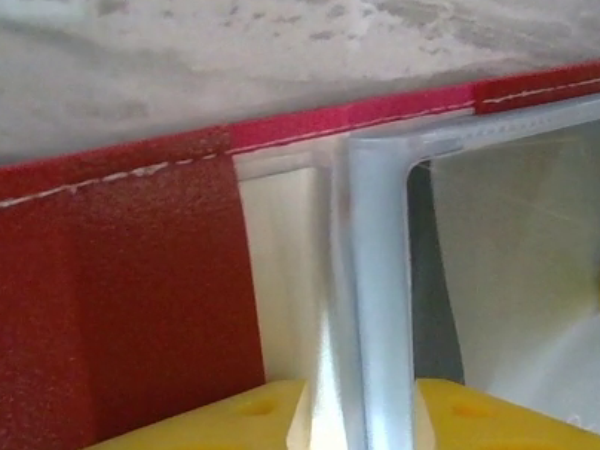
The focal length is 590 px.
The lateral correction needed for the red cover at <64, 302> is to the left.
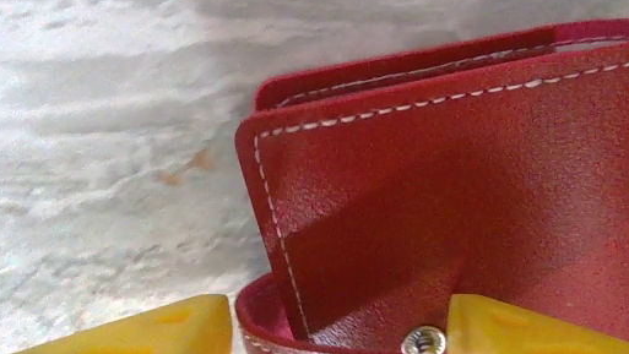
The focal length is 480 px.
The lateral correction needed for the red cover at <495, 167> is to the right.
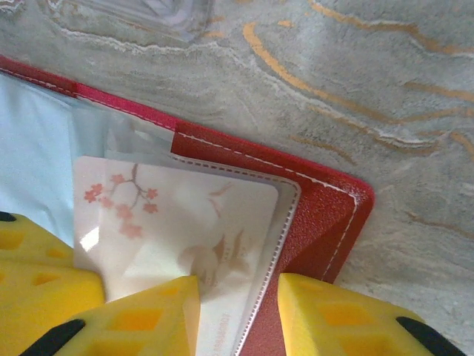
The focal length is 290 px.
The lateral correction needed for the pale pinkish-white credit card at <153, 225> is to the left.
